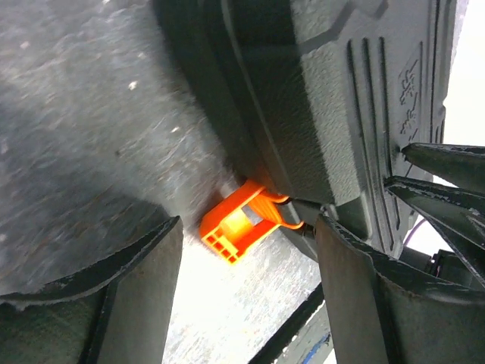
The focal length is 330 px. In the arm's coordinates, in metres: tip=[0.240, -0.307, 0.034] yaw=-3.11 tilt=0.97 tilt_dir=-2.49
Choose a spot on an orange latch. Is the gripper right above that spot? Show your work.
Orange latch: pixel (230, 234)
Where the gripper would land: (221, 212)
Gap right in the picture: about 0.009 m
Gap up in the picture: about -0.017 m
Picture right, in the arm's axes = (cos(yaw), sin(yaw)) = (cos(-3.11), sin(-3.11)) = (-1.000, -0.032)
Picture up, in the arm's axes = (-sin(yaw), cos(yaw)) = (0.032, -1.000)
Move = gap right * picture right + gap up * picture up = 0.009 * (-1.000, -0.032) + (-0.017) * (0.032, -1.000) = (-0.010, 0.017) m
Goal = tip + move = (0.240, -0.307) + (-0.010, 0.017) = (0.230, -0.290) m
Distance to move = sqrt((-0.010)^2 + 0.017^2) = 0.01972 m
Lined up (within 0.02 m)? 0.01972 < 0.02, so yes
